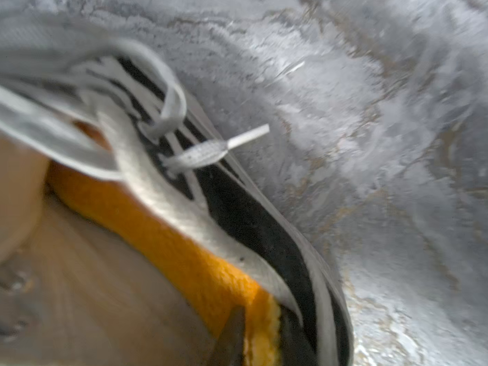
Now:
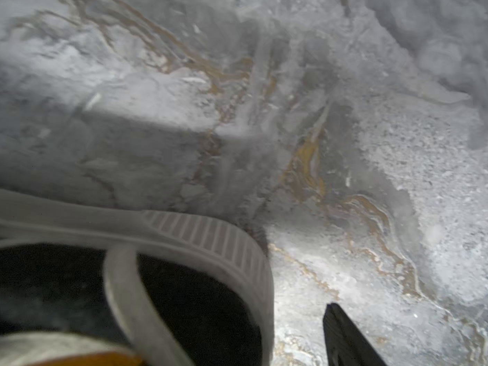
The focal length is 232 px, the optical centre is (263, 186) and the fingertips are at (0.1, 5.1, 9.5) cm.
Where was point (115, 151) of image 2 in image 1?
[301, 101]
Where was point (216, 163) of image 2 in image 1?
[371, 128]
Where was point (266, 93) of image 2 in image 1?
[423, 84]
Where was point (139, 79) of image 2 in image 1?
[333, 58]
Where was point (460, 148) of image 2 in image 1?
out of view
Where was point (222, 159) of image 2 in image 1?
[377, 126]
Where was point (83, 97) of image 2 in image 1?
[293, 62]
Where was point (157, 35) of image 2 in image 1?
[354, 33]
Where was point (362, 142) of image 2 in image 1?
out of view
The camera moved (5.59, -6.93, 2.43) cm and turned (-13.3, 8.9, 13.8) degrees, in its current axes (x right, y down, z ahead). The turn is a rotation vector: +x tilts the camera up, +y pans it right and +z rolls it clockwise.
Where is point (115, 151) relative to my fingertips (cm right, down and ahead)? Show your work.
Same point in image 1: (301, 101)
Lens distortion: small
Corrected for the turn = (301, 101) rotated by (13.3, -8.9, -13.8) degrees = (236, 31)
Parallax in x = 236 - 115 = 121 px
Pixels from centre = 236 - 263 = -27 px
Depth = (focal length · move right - pixels from centre · move ahead) / parallax = (232 · 5.59 - (-27) · 2.43) / 121 = (1296.88 - (-65.61)) / 121 = 1362.49 / 121 = 11.3 cm
Right of the camera = (x - centre x) · depth / focal length = (115 - 263) · 11.3 / 232 = -7.2 cm
Down from the camera = (y - centre y) · depth / focal length = (151 - 186) · 11.3 / 232 = -1.7 cm
Offset = (right, down, depth) - fingertips = (-7.2, -1.7, 11.3) - (0.1, 5.1, 9.5) = (-7.3, -6.8, 1.8) cm
Between the fingers? no
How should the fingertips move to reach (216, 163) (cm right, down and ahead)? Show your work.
Same point in image 1: (371, 128)
Lens distortion: small
Corrected for the turn = (371, 128) rotated by (13.3, -8.9, -13.8) degrees = (315, 50)
Parallax in y = 50 - 163 = -113 px
Pixels from centre = 50 - 186 = -136 px
Depth = (focal length · move down - pixels from centre · move ahead) / parallax = (232 · (-6.93) - (-136) · 2.43) / (-113) = (-1607.76 - (-330.48)) / (-113) = -1277.28 / (-113) = 11.3 cm
Right of the camera = (x - centre x) · depth / focal length = (216 - 263) · 11.3 / 232 = -2.3 cm
Down from the camera = (y - centre y) · depth / focal length = (163 - 186) · 11.3 / 232 = -1.1 cm
Offset = (right, down, depth) - fingertips = (-2.3, -1.1, 11.3) - (0.1, 5.1, 9.5) = (-2.4, -6.2, 1.8) cm
Between the fingers? no
